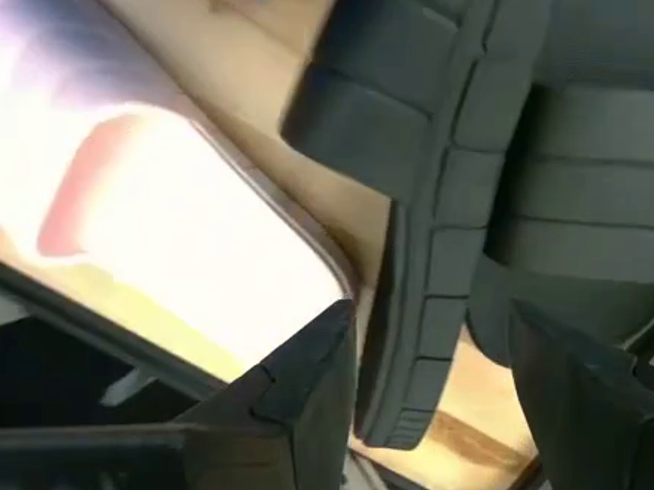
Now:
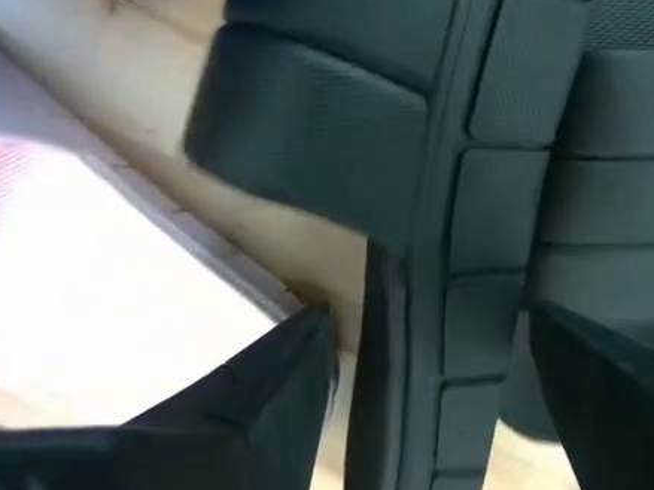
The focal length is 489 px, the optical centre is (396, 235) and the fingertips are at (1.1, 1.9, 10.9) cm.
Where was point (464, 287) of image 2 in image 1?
[444, 234]
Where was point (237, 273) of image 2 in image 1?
[291, 216]
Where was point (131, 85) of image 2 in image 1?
[227, 71]
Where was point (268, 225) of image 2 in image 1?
[314, 181]
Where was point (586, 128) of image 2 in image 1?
[534, 137]
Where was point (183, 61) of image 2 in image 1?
[265, 54]
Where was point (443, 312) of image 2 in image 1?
[430, 250]
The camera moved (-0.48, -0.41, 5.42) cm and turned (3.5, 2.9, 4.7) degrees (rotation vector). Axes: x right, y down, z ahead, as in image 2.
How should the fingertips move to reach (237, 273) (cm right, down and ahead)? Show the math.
In image 1: (291, 216)
Lens distortion: small
Without the rotation = (291, 216) rotated by (-3.5, -2.9, -4.7) degrees = (265, 256)
Parallax in x = 265 - 237 = 28 px
Pixels from centre = 265 - 396 = -131 px
Depth = (focal length × move right - pixels from centre × move ahead) / parallax = (489 × (-0.48) - (-131) × 5.42) / 28 = (-234.72 - (-710.02)) / 28 = 475.3 / 28 = 17.0 cm
Right of the camera = (x - centre x) × depth / focal length = (237 - 396) × 17.0 / 489 = -5.5 cm
Down from the camera = (y - centre y) × depth / focal length = (273 - 235) × 17.0 / 489 = 1.3 cm
From the fingertips = (right, down, depth) - fingertips = (-5.5, 1.3, 17.0) - (1.1, 1.9, 10.9) = (-6.6, -0.6, 6.1) cm
If I closed now, would that point be between the fingertips? no
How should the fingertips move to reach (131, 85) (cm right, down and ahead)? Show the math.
In image 1: (227, 71)
Lens distortion: small
Without the rotation = (227, 71) rotated by (-3.5, -2.9, -4.7) degrees = (190, 116)
Parallax in x = 190 - 131 = 59 px
Pixels from centre = 190 - 396 = -206 px
Depth = (focal length × move right - pixels from centre × move ahead) / parallax = (489 × (-0.48) - (-206) × 5.42) / 59 = (-234.72 - (-1116.52)) / 59 = 881.8 / 59 = 14.9 cm
Right of the camera = (x - centre x) × depth / focal length = (131 - 396) × 14.9 / 489 = -8.1 cm
Down from the camera = (y - centre y) × depth / focal length = (85 - 235) × 14.9 / 489 = -4.6 cm
From the fingertips = (right, down, depth) - fingertips = (-8.1, -4.6, 14.9) - (1.1, 1.9, 10.9) = (-9.2, -6.5, 4.0) cm
If I closed now, would that point be between the fingertips? no
